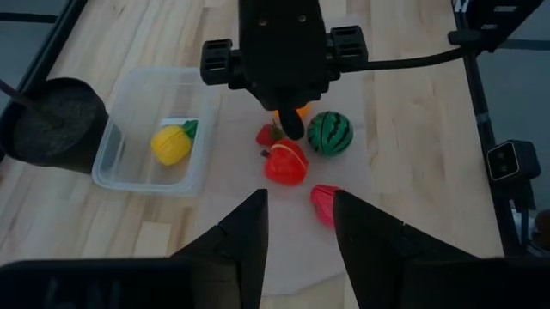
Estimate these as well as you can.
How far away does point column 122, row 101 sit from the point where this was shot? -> about 37.1 centimeters
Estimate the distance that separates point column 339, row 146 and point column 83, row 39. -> about 52.9 centimeters
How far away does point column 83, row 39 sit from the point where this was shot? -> about 53.0 centimeters
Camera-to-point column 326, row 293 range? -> about 33.9 centimeters
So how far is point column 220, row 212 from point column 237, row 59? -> about 20.2 centimeters
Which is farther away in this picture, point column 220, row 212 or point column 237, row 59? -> point column 220, row 212
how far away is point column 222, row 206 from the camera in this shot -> about 38.6 centimeters
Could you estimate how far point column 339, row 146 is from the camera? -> about 36.6 centimeters
